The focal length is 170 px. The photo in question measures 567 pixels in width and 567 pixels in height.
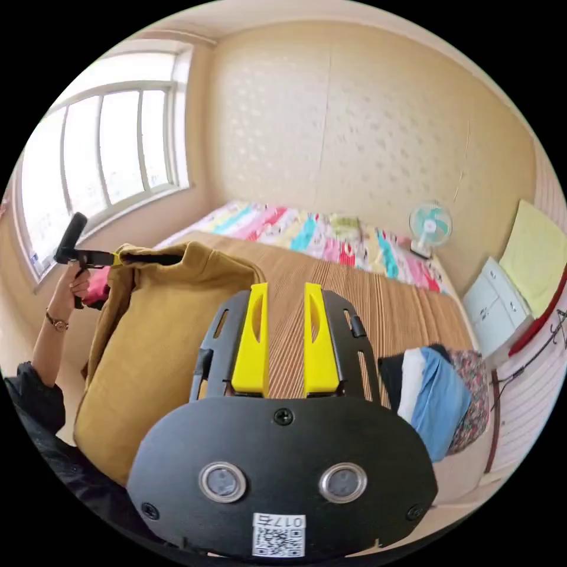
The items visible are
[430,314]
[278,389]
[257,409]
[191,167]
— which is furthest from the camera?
[191,167]

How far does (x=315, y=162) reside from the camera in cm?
114.4

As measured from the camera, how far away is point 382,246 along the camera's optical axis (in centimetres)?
107.0

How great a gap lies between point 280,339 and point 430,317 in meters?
0.712

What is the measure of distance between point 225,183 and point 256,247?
116.6 centimetres

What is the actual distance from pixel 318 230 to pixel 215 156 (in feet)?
4.580

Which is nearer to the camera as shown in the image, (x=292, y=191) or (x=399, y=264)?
(x=399, y=264)

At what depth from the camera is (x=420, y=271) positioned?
0.861 metres

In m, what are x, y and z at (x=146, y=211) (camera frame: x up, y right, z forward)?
(0.690, -1.209, 1.055)

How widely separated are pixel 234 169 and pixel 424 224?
1.786 metres

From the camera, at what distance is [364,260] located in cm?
92.1

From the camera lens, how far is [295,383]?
0.433m

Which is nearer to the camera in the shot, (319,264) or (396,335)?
(396,335)

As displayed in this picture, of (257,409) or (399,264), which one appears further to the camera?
(399,264)

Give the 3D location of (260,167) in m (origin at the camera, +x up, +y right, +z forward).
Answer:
(1.170, -0.233, 1.327)

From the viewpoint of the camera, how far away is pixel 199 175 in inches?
55.70

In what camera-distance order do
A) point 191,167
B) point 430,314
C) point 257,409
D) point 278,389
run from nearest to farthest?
point 257,409, point 278,389, point 430,314, point 191,167

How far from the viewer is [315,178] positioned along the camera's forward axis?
4.074 ft

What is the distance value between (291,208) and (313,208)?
21.9 centimetres

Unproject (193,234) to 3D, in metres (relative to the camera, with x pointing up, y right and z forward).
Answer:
(0.405, -0.672, 1.077)

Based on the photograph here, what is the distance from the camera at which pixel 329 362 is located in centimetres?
6.7

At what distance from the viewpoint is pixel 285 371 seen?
0.461m

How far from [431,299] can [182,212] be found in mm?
2155
